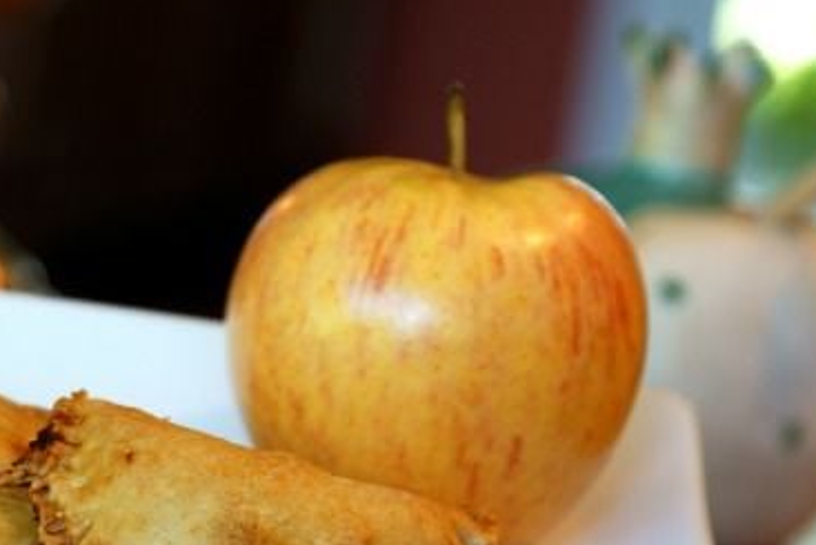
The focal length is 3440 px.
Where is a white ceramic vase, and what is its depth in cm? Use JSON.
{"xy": [763, 359], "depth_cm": 82.7}
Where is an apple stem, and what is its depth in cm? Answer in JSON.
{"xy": [456, 127], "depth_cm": 71.8}
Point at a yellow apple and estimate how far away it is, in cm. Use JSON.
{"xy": [441, 334], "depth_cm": 68.7}
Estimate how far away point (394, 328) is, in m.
0.69
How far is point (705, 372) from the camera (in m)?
0.83
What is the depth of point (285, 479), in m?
0.61
